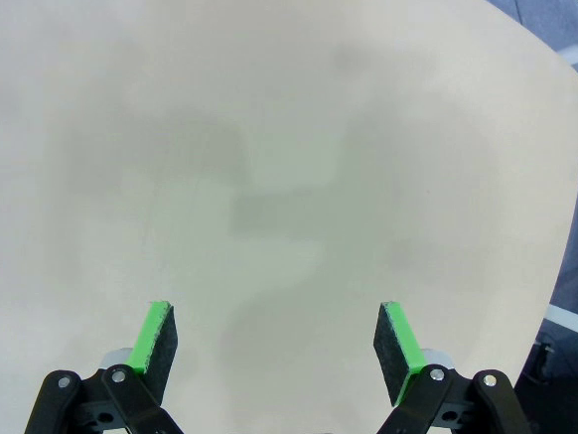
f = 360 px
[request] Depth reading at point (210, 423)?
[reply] Approximately 10.1in.
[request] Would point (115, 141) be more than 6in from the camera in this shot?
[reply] Yes.
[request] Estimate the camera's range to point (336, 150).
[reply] Approximately 10.2in.
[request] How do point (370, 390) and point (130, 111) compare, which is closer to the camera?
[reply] Point (130, 111).
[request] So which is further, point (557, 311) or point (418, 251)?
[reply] Point (557, 311).
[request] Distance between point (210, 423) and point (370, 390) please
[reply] Approximately 5.4in.
